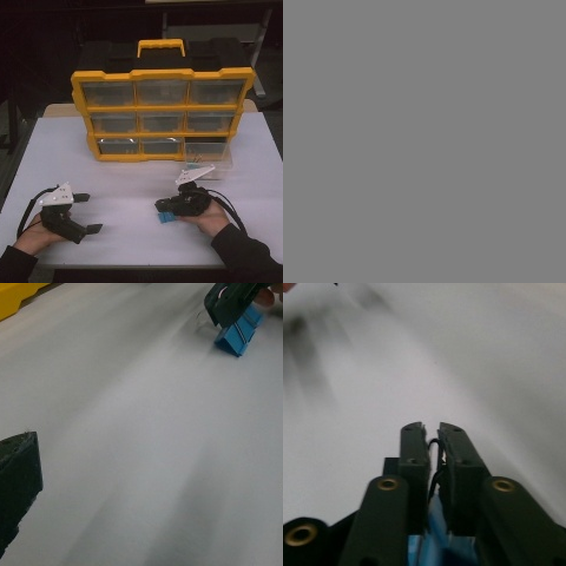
(1) Is the surface at (285,496) set back farther from the camera than the blue clip at (433,545)? Return a boolean.
Solution: True
(2) Is the surface at (470,386) set back farther from the camera than the surface at (475,513)? Return a boolean.
Solution: True
(3) Is the surface at (308,311) set back farther from the camera than the surface at (509,349)? Return a boolean.
Solution: True
(4) How far off is the surface at (328,465) from whoever took this picture in millimetres? Tell me briefly.
Solution: Its depth is about 160 millimetres.
(5) How far does the surface at (460,384) lie from the point of view of this shot in millimetres? Tell me briefly.
Solution: Its depth is about 167 millimetres.
(6) Estimate the distance that separates the blue clip at (433,545) and the surface at (285,496). Give it in millimetres. Tell me briefly.
Solution: The distance is about 116 millimetres.
